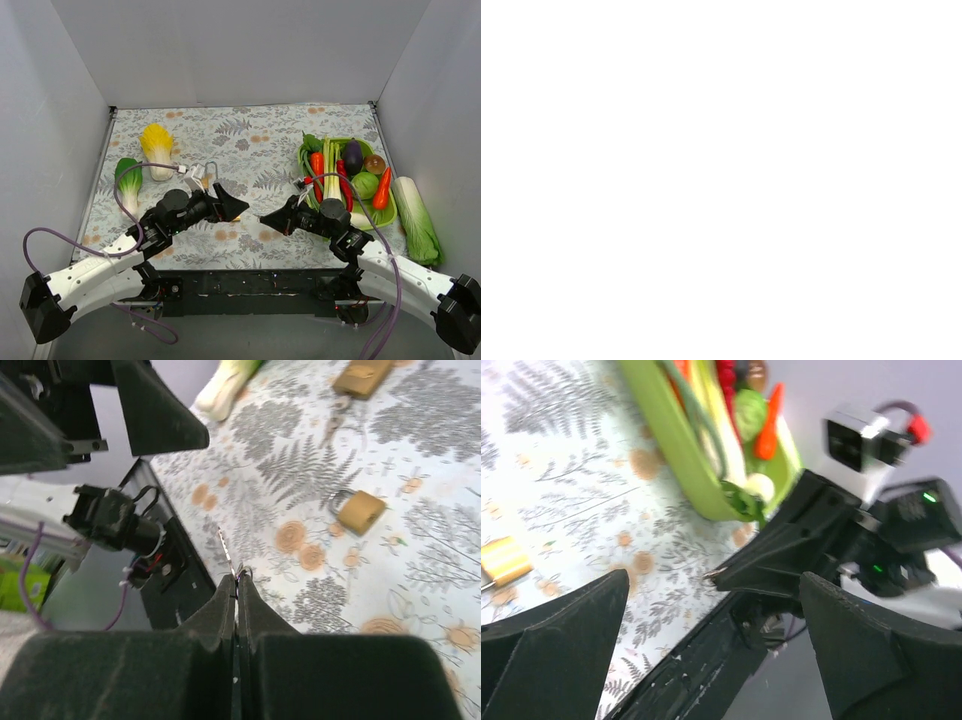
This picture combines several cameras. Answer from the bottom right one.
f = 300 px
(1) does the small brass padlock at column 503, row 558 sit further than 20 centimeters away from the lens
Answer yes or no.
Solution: Yes
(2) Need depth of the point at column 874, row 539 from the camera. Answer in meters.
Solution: About 0.291 meters
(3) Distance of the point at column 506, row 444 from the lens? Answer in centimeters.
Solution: About 28.5 centimeters
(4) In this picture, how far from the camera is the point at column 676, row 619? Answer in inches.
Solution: About 15.5 inches
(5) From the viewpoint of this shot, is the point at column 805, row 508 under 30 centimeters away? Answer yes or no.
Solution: Yes
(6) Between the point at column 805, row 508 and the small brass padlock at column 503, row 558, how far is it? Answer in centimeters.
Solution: About 26.5 centimeters
